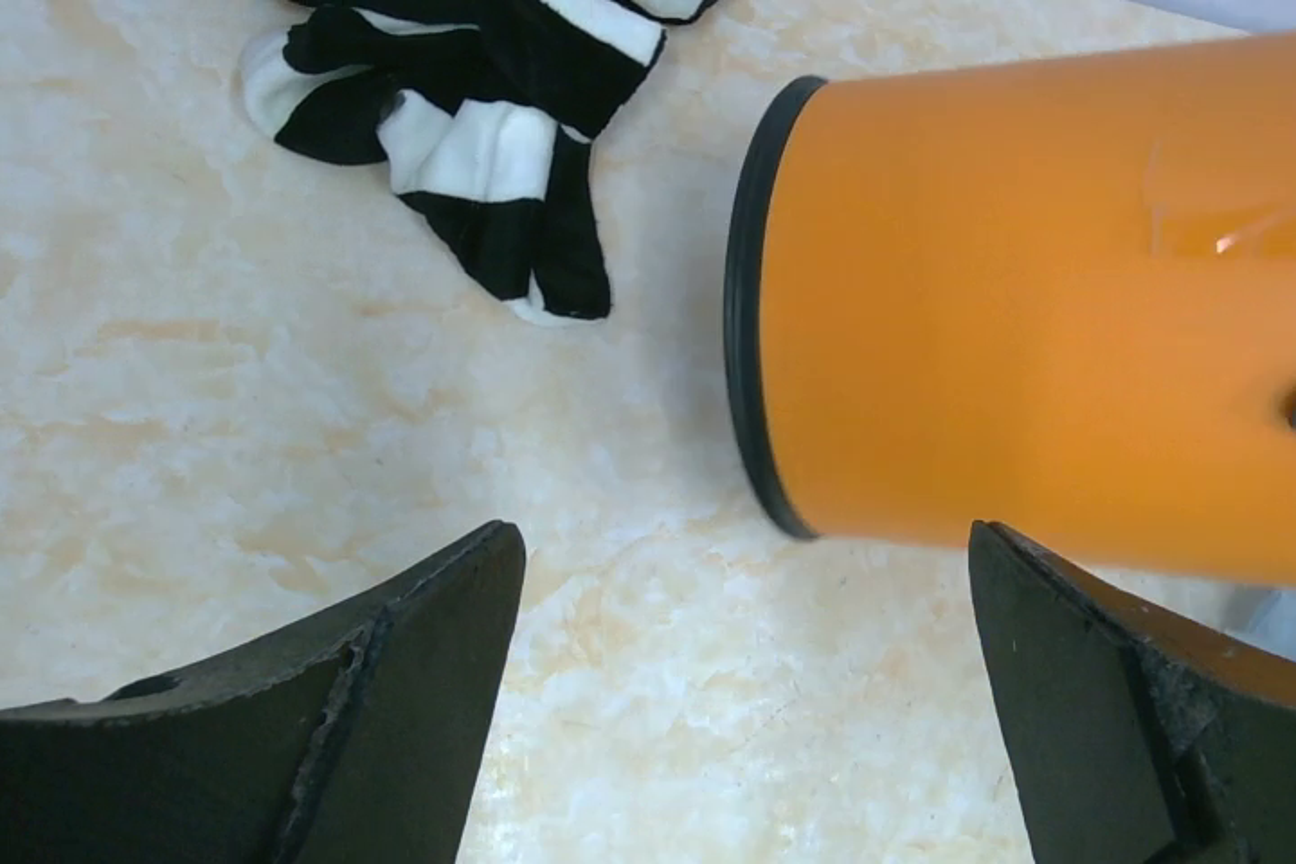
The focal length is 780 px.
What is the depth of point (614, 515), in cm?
45.0
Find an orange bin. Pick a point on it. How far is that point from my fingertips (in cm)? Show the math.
Where the fingertips would meet: at (743, 533), depth ~ 14.9 cm
Orange bin: at (1077, 251), depth ~ 25.8 cm
Ahead = object depth - fingertip depth = 25.8 - 14.9 = 10.9 cm
Right of the fingertips ~ 11.1 cm
Down from the fingertips ~ -8.0 cm
Straight-line distance = sqrt(ahead**2 + right**2 + down**2) = sqrt(10.9**2 + 11.1**2 + (-8.0)**2) = 17.5 cm
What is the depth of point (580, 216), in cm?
45.9
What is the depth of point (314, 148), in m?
0.415
